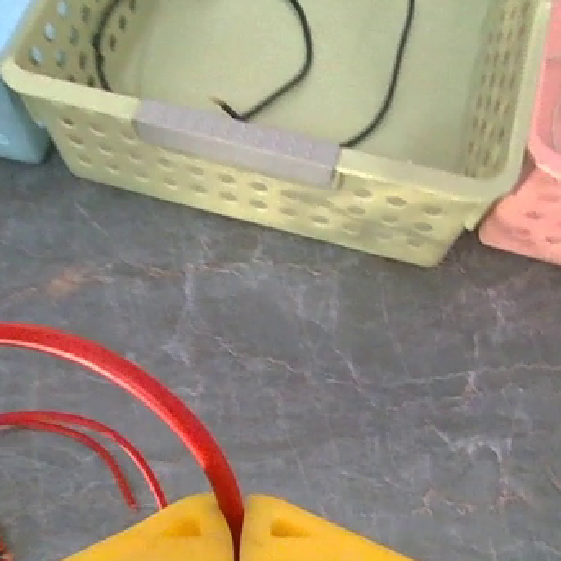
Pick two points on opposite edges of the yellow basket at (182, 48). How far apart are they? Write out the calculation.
Real span ≈ 20.9 cm
Edge pixels: (33, 7), (535, 91)
Span in pixels = √((535 − 33)² + (91 − 7)²) = 509 px
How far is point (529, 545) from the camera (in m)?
0.260
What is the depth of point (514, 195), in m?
0.270
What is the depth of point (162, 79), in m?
0.355
